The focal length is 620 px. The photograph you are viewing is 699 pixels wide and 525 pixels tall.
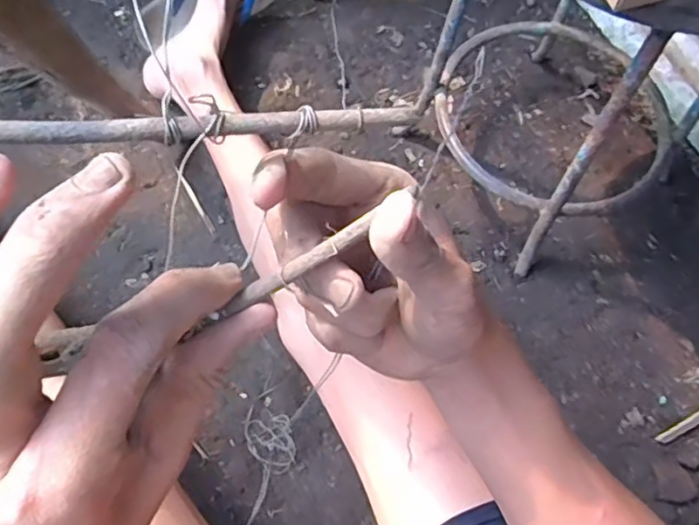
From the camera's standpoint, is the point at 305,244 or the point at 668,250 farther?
the point at 668,250

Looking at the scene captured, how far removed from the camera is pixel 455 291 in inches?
8.98

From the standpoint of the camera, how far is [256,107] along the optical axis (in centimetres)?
88.3

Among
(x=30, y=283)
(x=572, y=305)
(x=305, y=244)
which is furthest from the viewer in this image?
(x=572, y=305)

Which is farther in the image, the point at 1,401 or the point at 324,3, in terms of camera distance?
the point at 324,3

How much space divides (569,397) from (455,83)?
1.577ft

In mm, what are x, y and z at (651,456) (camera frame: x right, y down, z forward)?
(334, 214, 681)

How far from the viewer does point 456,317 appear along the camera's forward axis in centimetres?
23.6

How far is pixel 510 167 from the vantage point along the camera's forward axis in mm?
859

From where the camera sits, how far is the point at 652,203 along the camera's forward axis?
2.681ft

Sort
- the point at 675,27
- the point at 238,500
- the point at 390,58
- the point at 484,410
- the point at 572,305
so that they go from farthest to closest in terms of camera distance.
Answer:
1. the point at 390,58
2. the point at 572,305
3. the point at 238,500
4. the point at 675,27
5. the point at 484,410

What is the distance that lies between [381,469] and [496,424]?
0.24 metres

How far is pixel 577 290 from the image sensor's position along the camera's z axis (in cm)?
77.4

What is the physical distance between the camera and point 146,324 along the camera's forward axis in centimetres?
16.7

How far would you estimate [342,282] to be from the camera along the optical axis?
207 millimetres

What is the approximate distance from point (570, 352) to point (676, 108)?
0.42m

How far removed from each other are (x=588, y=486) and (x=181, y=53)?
71.8cm

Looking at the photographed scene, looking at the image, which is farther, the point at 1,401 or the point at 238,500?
the point at 238,500

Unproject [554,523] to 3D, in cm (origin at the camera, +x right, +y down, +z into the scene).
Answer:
(10.9, 13.8, 32.8)

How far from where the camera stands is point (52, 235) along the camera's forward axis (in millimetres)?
139

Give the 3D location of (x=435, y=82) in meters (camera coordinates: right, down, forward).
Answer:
(0.106, -0.223, 0.758)

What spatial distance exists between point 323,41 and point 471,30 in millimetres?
236

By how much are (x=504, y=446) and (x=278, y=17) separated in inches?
32.94
